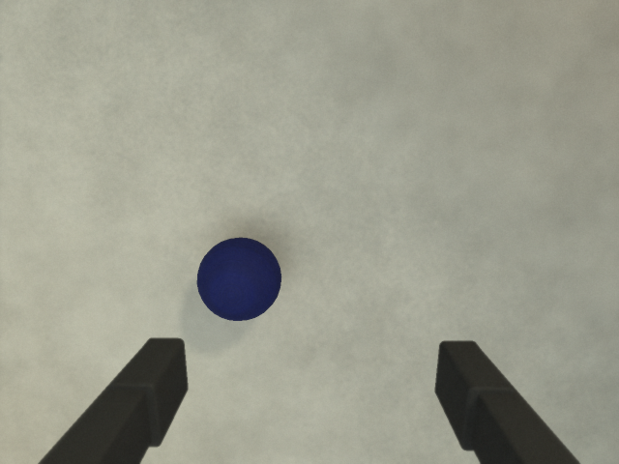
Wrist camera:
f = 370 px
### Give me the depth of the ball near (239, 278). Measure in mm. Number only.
223

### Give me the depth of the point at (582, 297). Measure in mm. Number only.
280

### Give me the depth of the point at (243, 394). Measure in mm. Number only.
305

